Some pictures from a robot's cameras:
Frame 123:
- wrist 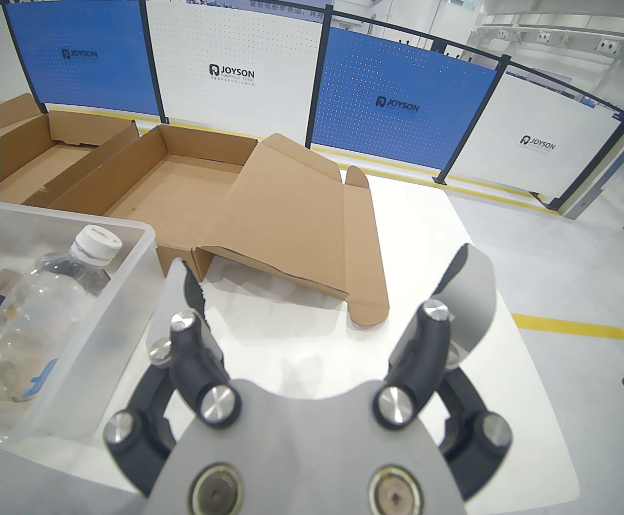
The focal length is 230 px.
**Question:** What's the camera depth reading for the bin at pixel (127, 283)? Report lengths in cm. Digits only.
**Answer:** 20

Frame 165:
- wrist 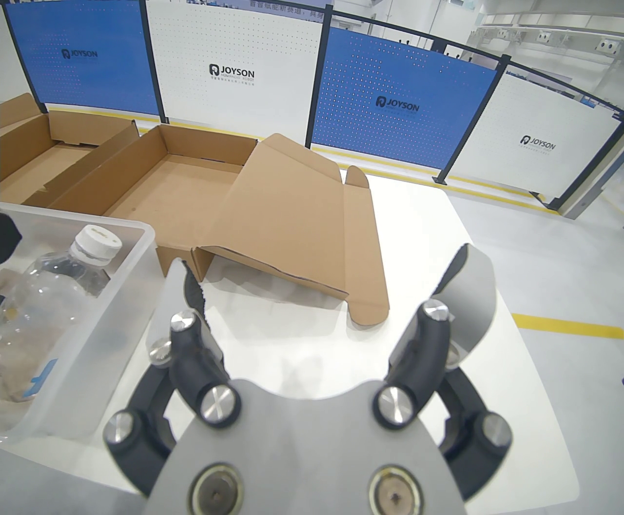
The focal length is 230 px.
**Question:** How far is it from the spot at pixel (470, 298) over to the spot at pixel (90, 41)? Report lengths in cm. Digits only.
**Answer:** 320

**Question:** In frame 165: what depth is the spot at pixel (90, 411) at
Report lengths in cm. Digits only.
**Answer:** 18

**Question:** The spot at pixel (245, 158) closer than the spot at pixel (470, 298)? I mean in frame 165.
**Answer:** no

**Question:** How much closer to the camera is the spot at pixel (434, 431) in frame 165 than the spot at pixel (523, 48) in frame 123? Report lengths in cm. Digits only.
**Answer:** 197

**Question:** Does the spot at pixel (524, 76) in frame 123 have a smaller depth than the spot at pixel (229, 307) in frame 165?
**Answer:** no

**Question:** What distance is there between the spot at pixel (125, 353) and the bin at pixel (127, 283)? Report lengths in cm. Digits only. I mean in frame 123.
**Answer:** 8

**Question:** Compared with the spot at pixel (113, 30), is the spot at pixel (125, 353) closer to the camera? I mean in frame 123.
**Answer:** yes

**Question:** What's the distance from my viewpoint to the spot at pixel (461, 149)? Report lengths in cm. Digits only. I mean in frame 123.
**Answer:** 216

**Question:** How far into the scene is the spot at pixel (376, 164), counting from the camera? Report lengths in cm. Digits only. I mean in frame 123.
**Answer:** 237

